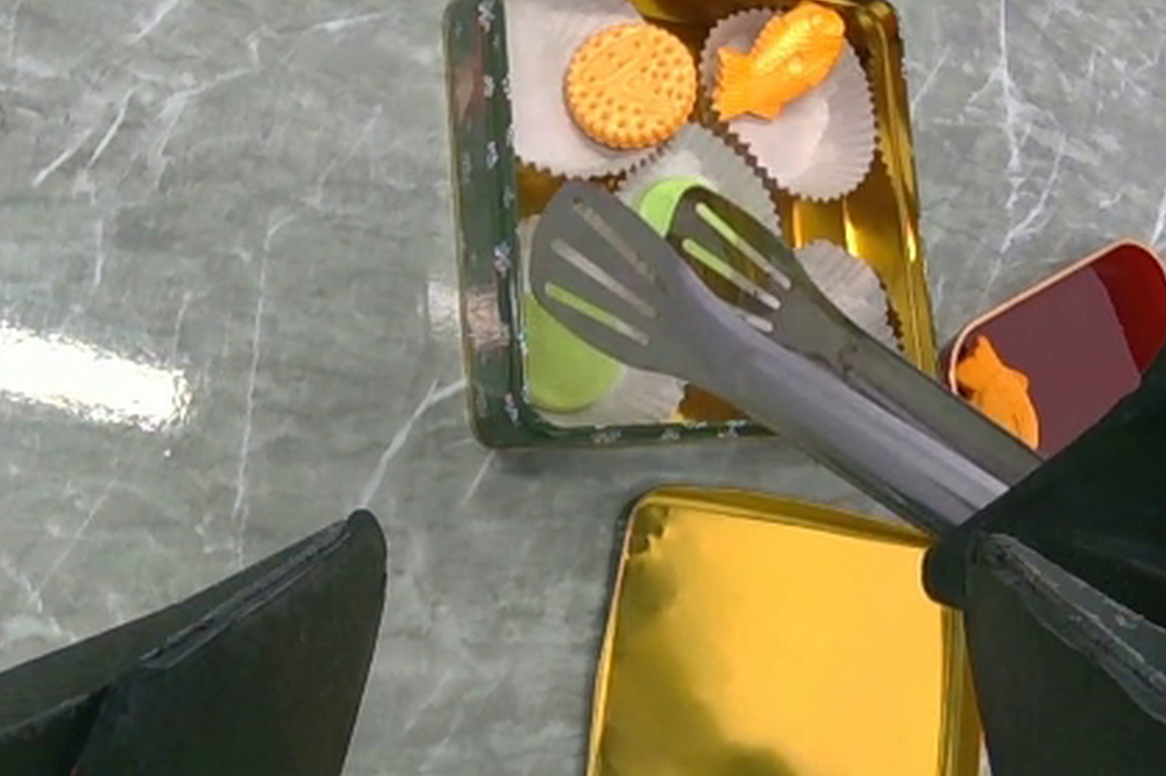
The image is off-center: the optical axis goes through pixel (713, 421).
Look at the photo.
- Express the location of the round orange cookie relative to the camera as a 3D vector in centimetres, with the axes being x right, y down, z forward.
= [-2.9, -12.6, 39.9]
